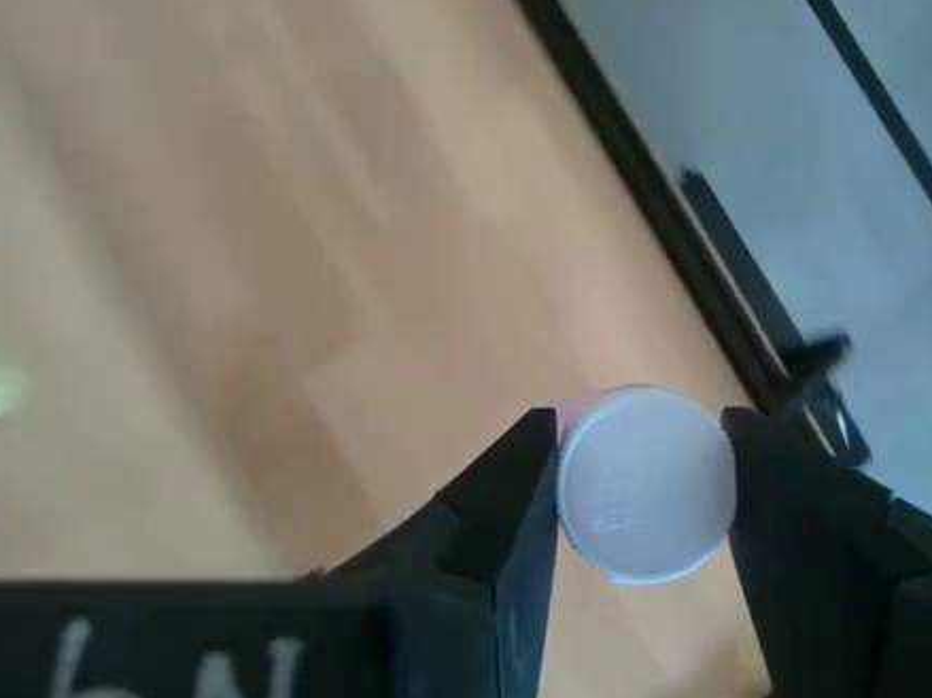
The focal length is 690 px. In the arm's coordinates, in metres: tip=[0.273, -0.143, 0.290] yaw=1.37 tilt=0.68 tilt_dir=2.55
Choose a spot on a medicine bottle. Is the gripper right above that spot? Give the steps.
Medicine bottle: at (648, 484)
Where the gripper would land: (627, 453)
Gap right in the image ≈ -0.002 m
Gap up in the image ≈ -0.005 m
Image right, in the arm's axes = (cos(yaw), sin(yaw)) = (cos(1.37), sin(1.37)) = (0.199, 0.980)
Image up, in the arm's axes = (-sin(yaw), cos(yaw)) = (-0.980, 0.199)
Move = gap right * image right + gap up * image up = -0.002 * (0.199, 0.980) + (-0.005) * (-0.980, 0.199) = (0.005, -0.003) m
Goal = tip + move = (0.273, -0.143) + (0.005, -0.003) = (0.278, -0.146) m
Length of the move = sqrt(0.005^2 + (-0.003)^2) = 0.006 m
Lined up (within 0.02 m)? 0.006 < 0.02, so yes
